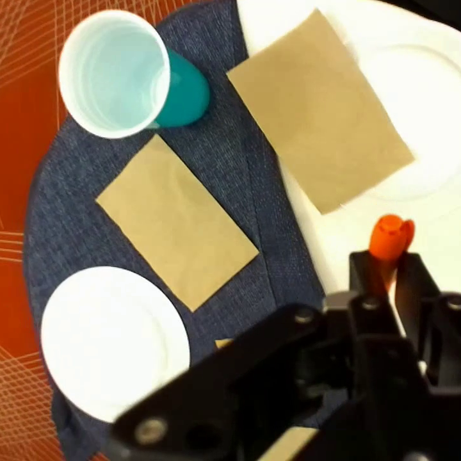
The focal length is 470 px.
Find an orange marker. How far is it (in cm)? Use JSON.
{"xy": [393, 232], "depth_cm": 15.5}
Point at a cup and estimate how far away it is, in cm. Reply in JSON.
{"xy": [134, 88], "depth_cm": 45.3}
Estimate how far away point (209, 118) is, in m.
0.475
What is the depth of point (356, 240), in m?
0.462
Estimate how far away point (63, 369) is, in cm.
55.7
